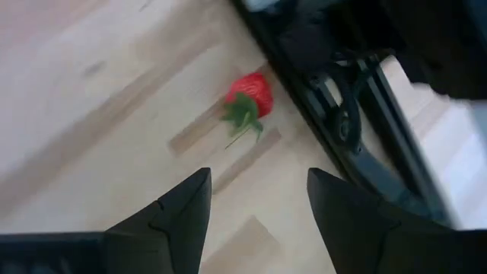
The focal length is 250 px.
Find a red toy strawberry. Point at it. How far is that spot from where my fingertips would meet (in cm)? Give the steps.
Where the fingertips would meet: at (266, 179), depth ≈ 10.9 cm
Red toy strawberry: at (249, 100), depth ≈ 18.0 cm
Forward = object depth - fingertip depth = 18.0 - 10.9 = 7.1 cm
Right of the fingertips ≈ -0.5 cm
Down from the fingertips ≈ -4.5 cm
Total distance = sqrt(forward^2 + right^2 + down^2) = sqrt(7.1^2 + (-0.5)^2 + (-4.5)^2) = 8.4 cm
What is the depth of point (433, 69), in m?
0.085
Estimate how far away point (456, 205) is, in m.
0.293
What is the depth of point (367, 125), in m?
0.230
